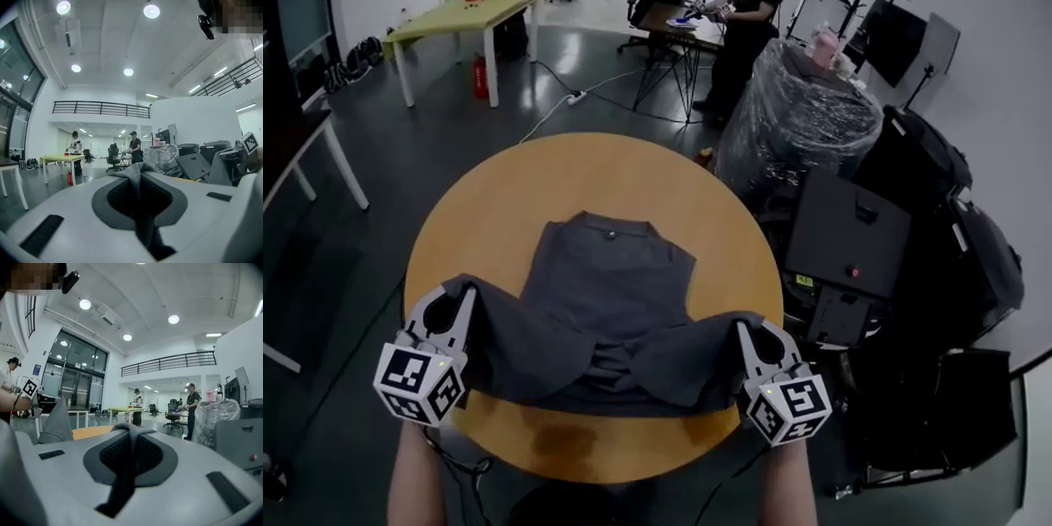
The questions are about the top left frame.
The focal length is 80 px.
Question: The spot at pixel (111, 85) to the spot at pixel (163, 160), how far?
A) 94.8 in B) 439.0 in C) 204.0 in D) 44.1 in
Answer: C

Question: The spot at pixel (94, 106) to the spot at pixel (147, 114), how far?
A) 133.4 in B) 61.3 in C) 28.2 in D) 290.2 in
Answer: A

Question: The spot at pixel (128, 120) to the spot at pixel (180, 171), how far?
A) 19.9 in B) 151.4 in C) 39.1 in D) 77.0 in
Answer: B

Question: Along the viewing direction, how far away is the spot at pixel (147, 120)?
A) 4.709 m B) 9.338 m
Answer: A

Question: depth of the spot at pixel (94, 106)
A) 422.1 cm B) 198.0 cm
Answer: A

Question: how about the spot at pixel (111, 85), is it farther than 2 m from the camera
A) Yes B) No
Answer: A

